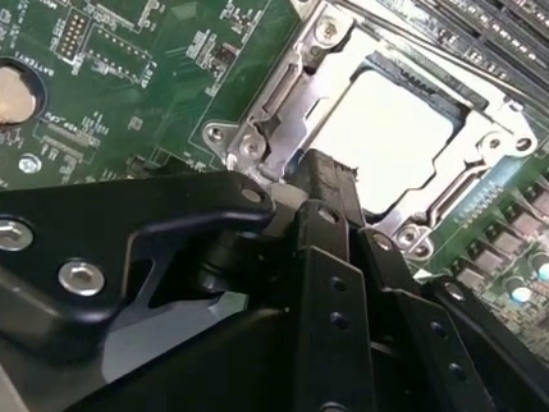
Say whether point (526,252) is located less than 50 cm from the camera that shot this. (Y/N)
Y
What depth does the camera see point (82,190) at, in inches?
It's roughly 3.4 in from the lens.
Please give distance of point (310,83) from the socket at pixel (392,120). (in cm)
Estimated: 3.0 cm.
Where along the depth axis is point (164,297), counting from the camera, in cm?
I'd say 10.4 cm.
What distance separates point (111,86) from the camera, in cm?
Point (111,86) sits about 17.3 cm away.
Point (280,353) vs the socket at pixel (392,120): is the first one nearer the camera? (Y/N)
Y
